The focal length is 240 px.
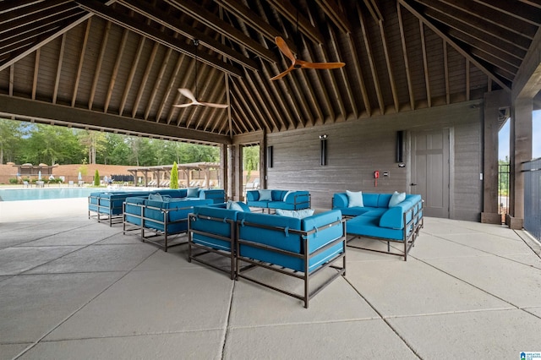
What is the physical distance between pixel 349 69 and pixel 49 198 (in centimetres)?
1812

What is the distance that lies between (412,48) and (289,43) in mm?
3193

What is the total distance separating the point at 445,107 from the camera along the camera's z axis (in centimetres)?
694

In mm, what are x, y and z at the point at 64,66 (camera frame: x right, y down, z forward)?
(-5639, -3115, 6691)

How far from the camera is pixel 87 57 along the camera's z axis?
6742mm

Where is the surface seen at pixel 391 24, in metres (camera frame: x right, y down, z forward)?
(3.01, -3.85, 6.05)

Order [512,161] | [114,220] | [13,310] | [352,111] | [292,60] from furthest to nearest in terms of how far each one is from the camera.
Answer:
[352,111], [114,220], [512,161], [292,60], [13,310]

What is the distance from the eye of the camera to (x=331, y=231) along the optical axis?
2840mm

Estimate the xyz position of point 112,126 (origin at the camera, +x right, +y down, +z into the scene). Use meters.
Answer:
(-5.45, -1.85, 8.44)

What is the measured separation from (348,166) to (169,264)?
695 centimetres

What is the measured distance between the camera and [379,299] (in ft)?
7.95

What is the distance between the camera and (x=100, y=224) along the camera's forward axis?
6.40 metres

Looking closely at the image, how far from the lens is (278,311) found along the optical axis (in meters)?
2.22

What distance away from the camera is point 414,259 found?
11.8 feet

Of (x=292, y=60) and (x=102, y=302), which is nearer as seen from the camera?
(x=102, y=302)

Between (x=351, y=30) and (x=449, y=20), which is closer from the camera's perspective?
(x=449, y=20)

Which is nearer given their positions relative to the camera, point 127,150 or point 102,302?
point 102,302

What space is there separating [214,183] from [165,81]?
15711 mm

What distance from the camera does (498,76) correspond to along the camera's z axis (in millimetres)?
5965

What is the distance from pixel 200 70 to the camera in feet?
28.0

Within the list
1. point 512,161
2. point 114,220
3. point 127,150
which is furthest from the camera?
point 127,150

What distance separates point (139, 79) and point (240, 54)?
3.45 metres

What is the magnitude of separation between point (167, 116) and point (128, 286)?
8.35 metres
